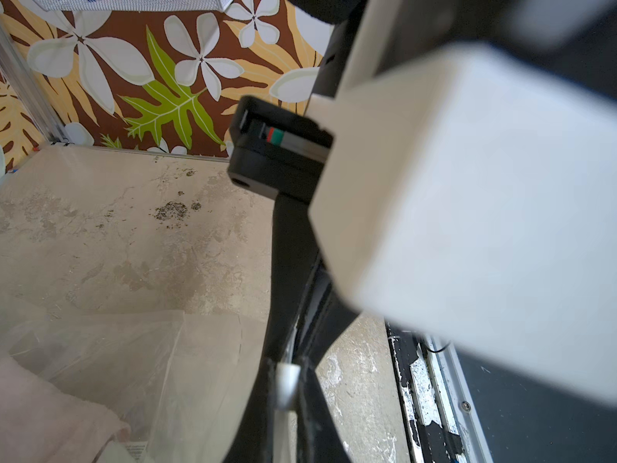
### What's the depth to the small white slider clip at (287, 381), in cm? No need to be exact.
Approximately 9 centimetres.

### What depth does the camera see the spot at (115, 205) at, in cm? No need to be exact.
Approximately 46 centimetres.

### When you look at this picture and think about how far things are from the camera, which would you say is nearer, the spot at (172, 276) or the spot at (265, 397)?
The spot at (265, 397).

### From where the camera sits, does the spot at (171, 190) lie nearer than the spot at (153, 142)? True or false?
True.

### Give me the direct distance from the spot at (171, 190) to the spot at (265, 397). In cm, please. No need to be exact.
Approximately 51 centimetres.

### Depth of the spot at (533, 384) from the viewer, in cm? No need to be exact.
Approximately 37 centimetres.

